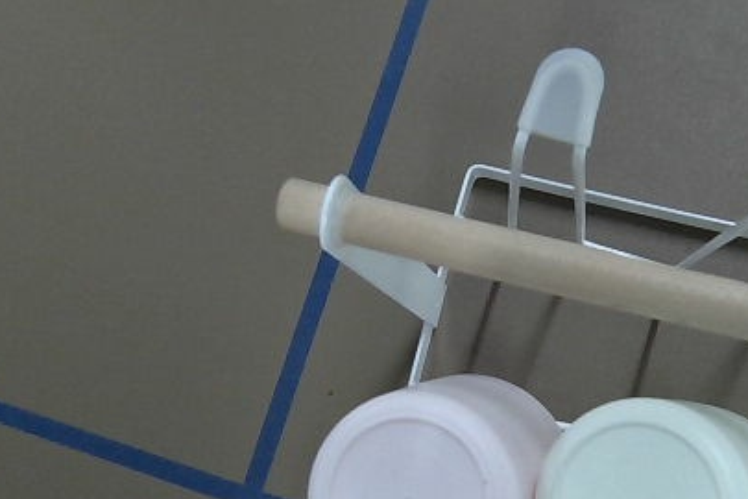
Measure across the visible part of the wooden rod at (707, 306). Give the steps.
True size ≈ 1.3 cm
Opposite edges: (702, 330), (714, 276)
Size in the image = √((714 − 702)² + (330 − 276)²) = 55 px
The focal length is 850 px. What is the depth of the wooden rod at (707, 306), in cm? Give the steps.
Distance from the camera = focal length × true size ÷ size in the image = 850 × 1.3 ÷ 55 = 20.1 cm
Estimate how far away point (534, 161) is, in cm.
39.1
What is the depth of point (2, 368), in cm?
41.1
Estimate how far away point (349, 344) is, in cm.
39.2
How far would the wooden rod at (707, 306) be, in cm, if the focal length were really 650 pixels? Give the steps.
Distance from the camera = focal length × true size ÷ size in the image = 650 × 1.3 ÷ 55 = 15.4 cm
